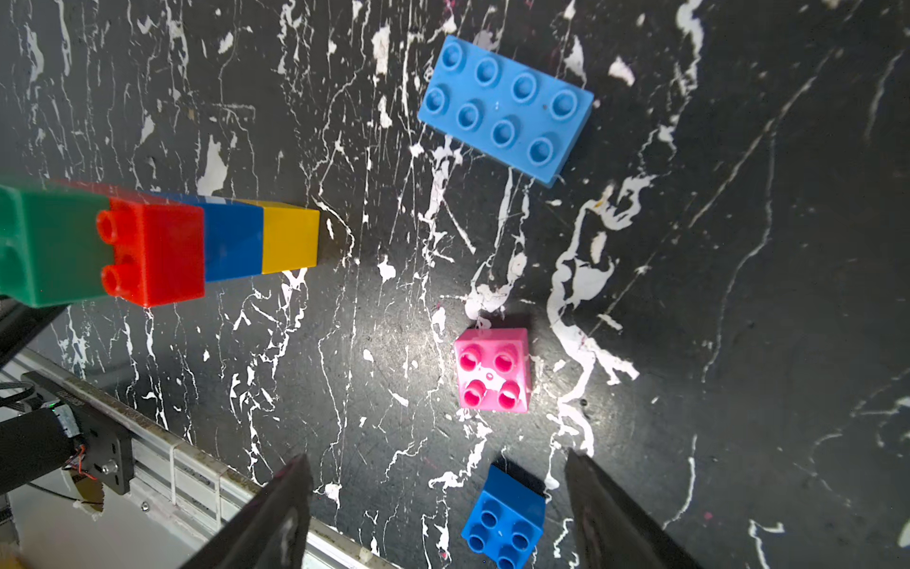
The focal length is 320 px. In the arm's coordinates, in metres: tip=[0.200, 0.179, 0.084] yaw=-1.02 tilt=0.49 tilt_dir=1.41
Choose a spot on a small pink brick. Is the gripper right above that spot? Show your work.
Small pink brick: pixel (491, 352)
Spot straight below the gripper: (489, 390)
Error right in the picture ≈ 0.000 m
Error up in the picture ≈ 0.017 m
Picture right, in the arm's axes = (cos(yaw), sin(yaw)) = (cos(-1.02), sin(-1.02)) = (0.523, -0.852)
Picture up, in the arm's axes = (-sin(yaw), cos(yaw)) = (0.852, 0.523)
Move = error right · picture right + error up · picture up = 0.000 · (0.523, -0.852) + 0.017 · (0.852, 0.523) = (0.014, 0.009) m
Goal = tip + move = (0.200, 0.179) + (0.014, 0.009) = (0.214, 0.188) m
Distance to move = √(0.014² + 0.009²) = 0.017 m
Lined up (within 0.02 m)? 0.017 < 0.02, so yes
